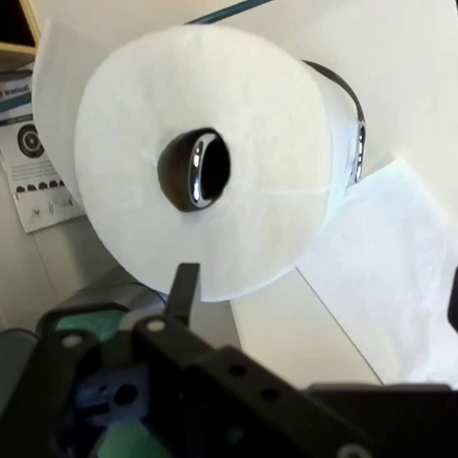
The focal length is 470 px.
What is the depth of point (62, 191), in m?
0.645
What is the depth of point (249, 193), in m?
0.239
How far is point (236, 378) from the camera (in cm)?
8.8
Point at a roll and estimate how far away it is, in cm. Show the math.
Pixel: (216, 145)
Edges: (84, 89), (320, 230)
Apparent size = sqrt((320 - 84)^2 + (230 - 89)^2) = 275 px
Actual size ≈ 14.5 cm
Depth = focal length * actual size / apparent size = 470 * 14.5 / 275 = 24.8 cm
